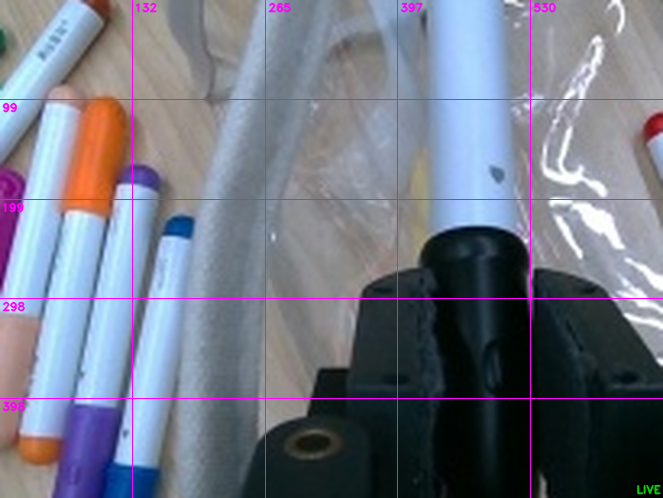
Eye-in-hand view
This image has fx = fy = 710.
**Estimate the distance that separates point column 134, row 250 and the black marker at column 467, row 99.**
16.1 cm

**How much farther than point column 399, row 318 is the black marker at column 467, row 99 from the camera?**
4.5 cm

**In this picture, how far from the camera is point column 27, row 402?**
25.3 cm

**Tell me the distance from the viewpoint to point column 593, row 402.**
7.4 cm

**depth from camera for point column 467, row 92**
14.0 cm

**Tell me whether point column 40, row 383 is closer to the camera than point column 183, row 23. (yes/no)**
No

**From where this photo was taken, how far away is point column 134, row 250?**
26.3 cm

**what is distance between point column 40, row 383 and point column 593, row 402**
22.1 cm

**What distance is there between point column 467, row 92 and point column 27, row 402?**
19.2 cm

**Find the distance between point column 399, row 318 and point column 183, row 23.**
15.2 cm

